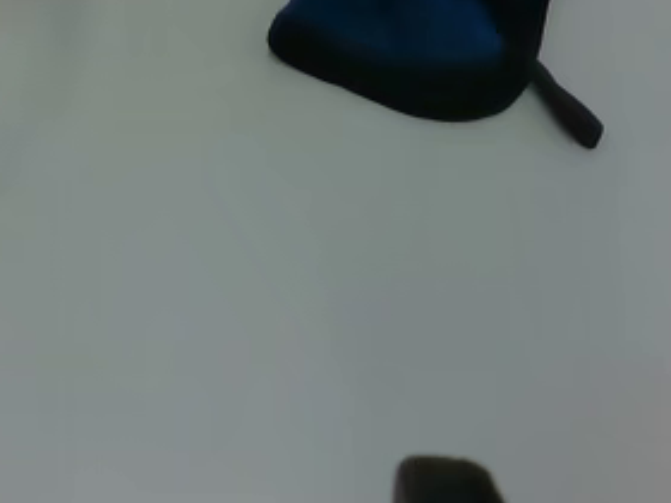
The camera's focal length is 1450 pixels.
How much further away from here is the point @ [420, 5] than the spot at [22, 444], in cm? Roughly 7.9 centimeters.
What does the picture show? A dark blue item with black edging and a short black tab lies partly in view on a plain pale grey surface, with a blurry dark shape at the bottom edge.
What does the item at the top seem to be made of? It seems to be made of fabric.
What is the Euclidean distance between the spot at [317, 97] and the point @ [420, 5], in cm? Close to 5.4 centimeters.
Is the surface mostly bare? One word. Yes
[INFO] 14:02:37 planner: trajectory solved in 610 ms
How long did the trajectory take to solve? 610 ms
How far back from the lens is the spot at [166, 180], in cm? The camera is 54.7 centimeters from the spot at [166, 180].
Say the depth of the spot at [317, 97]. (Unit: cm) I'd estimate 57.0 centimeters.
